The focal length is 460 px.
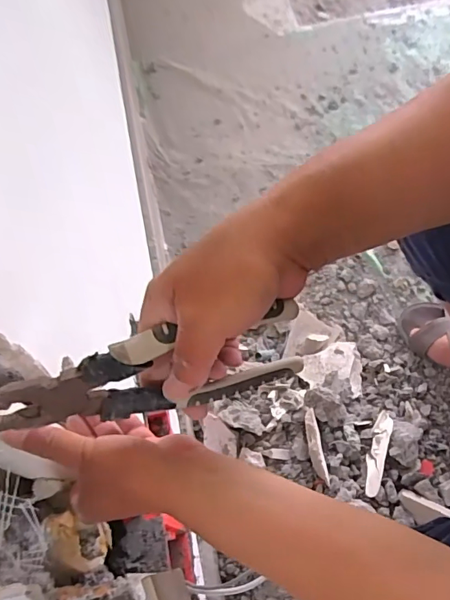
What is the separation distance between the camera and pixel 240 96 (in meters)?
1.200

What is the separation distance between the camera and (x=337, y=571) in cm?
24.2

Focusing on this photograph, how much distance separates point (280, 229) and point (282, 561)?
0.648 feet

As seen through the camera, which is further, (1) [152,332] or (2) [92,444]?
(2) [92,444]

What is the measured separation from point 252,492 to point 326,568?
0.238 ft

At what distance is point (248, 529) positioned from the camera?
0.889ft

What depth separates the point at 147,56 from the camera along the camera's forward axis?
1312mm

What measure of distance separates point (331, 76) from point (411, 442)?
0.872m

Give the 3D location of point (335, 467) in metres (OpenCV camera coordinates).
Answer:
(0.160, 0.247, 0.615)

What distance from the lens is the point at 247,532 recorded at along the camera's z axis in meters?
0.270

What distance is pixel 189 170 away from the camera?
1103mm

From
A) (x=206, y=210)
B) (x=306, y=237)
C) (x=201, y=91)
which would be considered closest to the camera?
(x=306, y=237)

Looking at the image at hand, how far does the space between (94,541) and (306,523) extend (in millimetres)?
233

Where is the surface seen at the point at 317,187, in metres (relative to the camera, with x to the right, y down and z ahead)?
(0.054, -0.054, 0.271)

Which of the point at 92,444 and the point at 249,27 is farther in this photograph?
the point at 249,27

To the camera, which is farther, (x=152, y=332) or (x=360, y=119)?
(x=360, y=119)

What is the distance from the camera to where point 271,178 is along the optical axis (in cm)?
105.6

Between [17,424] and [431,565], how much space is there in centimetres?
27.6

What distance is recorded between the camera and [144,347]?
296mm

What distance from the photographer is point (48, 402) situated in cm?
30.4

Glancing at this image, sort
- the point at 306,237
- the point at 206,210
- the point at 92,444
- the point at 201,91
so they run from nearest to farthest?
the point at 306,237
the point at 92,444
the point at 206,210
the point at 201,91

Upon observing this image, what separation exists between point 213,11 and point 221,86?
23.2 cm

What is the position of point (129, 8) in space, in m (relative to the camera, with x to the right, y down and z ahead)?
(-0.174, -0.609, 1.386)
